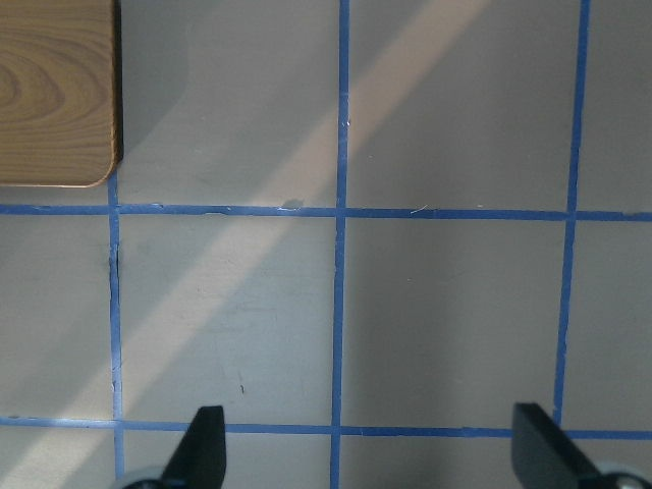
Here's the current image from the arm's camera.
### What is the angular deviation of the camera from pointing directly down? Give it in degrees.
5

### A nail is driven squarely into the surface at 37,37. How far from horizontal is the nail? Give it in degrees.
89

